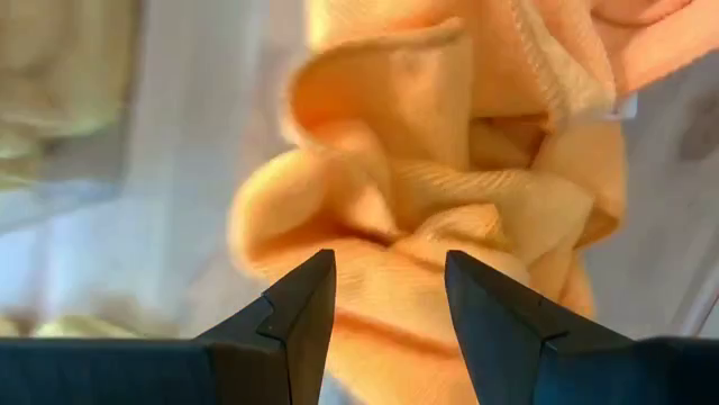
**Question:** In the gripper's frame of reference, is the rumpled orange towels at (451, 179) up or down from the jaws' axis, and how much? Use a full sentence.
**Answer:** Measured in the wrist cam image, the rumpled orange towels at (451, 179)'s vertical distance from the end effector's aim line is 0.7 inches up.

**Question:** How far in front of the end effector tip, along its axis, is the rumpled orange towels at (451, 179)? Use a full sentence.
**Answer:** Counting only the direction the gripper points, the rumpled orange towels at (451, 179) is ahead of the jaw tips by 1.4 inches.

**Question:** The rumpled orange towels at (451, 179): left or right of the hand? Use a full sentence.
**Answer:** To grasp the rumpled orange towels at (451, 179), the jaws have to slide right.

